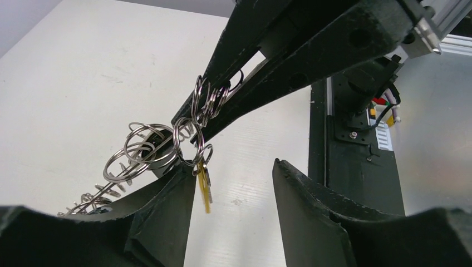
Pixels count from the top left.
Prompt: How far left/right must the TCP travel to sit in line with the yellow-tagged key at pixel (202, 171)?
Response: From here, 0.020m left.

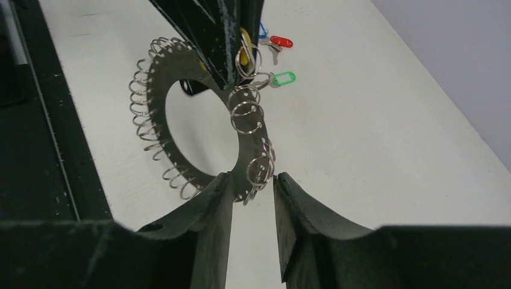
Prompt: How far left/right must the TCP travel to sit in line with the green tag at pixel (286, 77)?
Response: From here, 0.057m right.

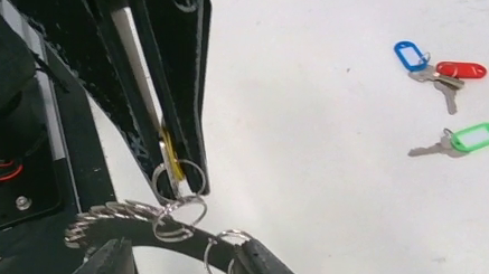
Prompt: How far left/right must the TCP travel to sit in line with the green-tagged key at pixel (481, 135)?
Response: From here, 0.270m right.

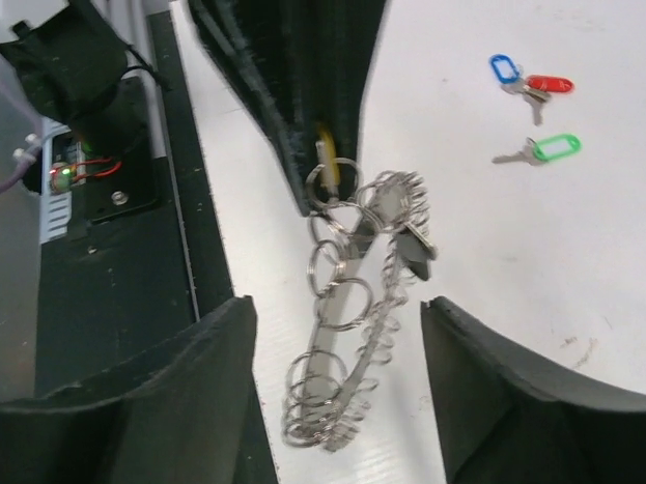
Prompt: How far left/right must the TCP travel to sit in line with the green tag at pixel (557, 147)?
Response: From here, 0.207m right.

